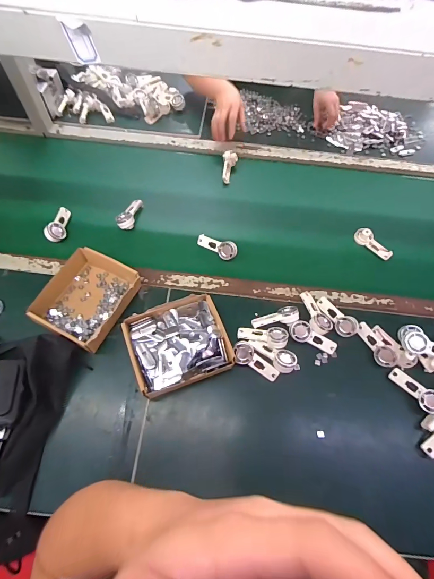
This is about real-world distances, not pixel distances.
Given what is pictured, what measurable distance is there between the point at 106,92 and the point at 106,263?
597mm

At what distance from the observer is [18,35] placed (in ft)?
1.094

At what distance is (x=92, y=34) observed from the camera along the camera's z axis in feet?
0.972

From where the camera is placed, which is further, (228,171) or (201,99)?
(201,99)

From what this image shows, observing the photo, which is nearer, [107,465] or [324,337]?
[107,465]

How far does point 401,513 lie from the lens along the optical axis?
48.9 centimetres

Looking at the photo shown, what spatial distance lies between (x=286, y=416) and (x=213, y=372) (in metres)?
0.153

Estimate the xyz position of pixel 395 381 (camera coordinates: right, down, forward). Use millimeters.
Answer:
(328, 170, 559)

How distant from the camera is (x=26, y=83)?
2.412 ft

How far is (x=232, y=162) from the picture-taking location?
2.629ft

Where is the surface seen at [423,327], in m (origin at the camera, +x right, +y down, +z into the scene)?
(0.406, 0.075, 0.598)

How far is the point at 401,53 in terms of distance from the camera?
11.32 inches

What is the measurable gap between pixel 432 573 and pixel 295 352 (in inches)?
35.43

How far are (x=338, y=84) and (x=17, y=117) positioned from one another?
94.7 cm

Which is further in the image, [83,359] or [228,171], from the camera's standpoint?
[228,171]

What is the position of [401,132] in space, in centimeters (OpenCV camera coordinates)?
(54.2, -46.0, 89.1)

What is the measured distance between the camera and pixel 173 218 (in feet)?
2.505

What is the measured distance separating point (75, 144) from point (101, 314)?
553 mm

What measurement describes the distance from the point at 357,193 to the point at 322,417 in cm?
59.8

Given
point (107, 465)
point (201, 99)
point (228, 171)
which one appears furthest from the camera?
point (201, 99)

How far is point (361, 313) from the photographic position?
0.647 meters

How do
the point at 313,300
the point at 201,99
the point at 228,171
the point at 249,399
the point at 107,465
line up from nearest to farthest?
1. the point at 107,465
2. the point at 249,399
3. the point at 313,300
4. the point at 228,171
5. the point at 201,99

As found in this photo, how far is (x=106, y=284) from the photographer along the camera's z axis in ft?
2.067
